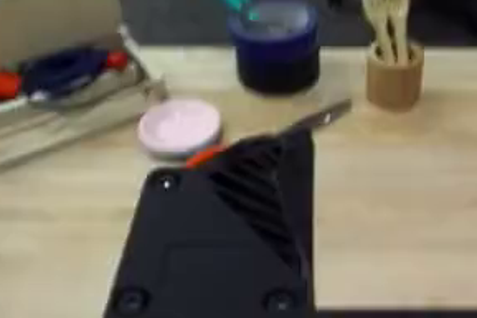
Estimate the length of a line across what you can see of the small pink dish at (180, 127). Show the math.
Physical size ≈ 8.1 cm
Edge pixels: (137, 129), (220, 129)
Apparent size = 220 − 137 = 83 px
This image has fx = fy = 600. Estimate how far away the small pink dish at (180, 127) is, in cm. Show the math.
Depth = focal length × physical size ÷ apparent size = 600 × 8.1 ÷ 83 = 58.6 cm
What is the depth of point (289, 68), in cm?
63.9
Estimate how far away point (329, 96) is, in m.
0.66
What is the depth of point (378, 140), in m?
0.60
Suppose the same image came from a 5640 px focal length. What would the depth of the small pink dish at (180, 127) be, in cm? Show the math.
Depth = focal length × physical size ÷ apparent size = 5640 × 8.1 ÷ 83 = 550.4 cm
